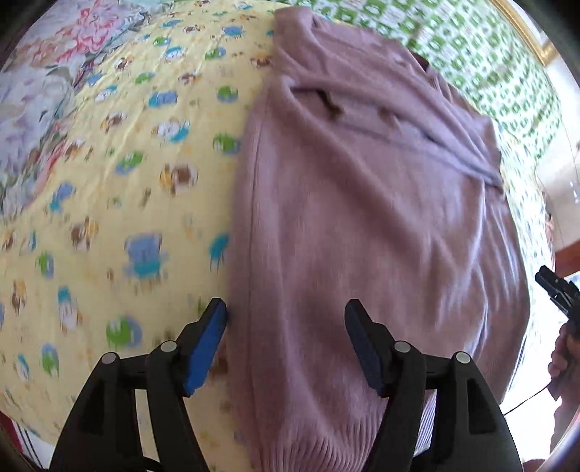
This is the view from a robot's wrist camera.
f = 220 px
The camera is separated from the point at (151, 404) by 4.4 cm.
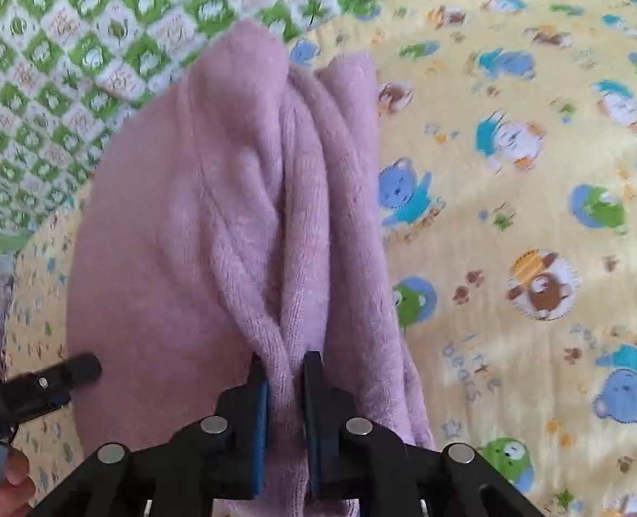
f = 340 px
The camera is separated from the point at (506, 444) by 10.2 cm.
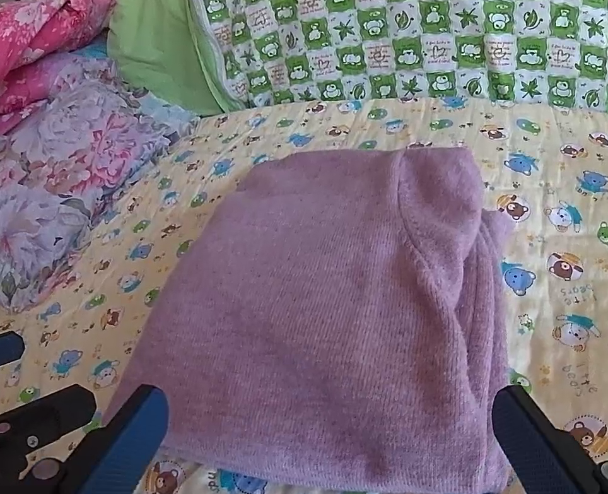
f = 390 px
The camera is separated from the point at (12, 114) by 53.2 cm.
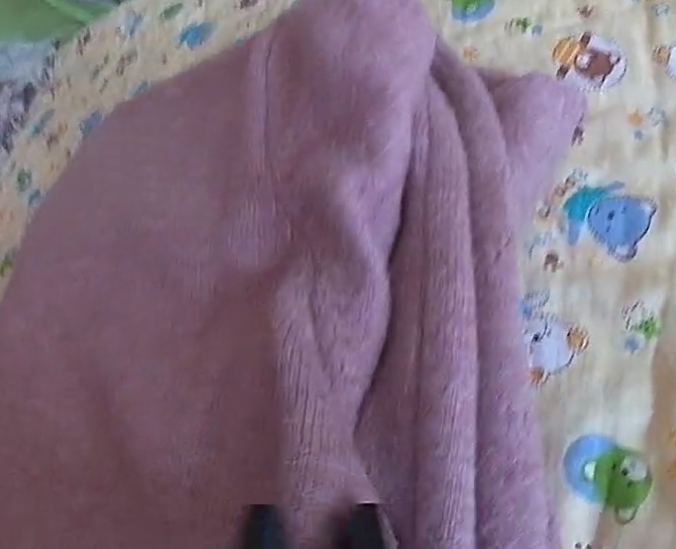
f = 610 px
The camera is separated from the point at (31, 378) by 20.7 cm.
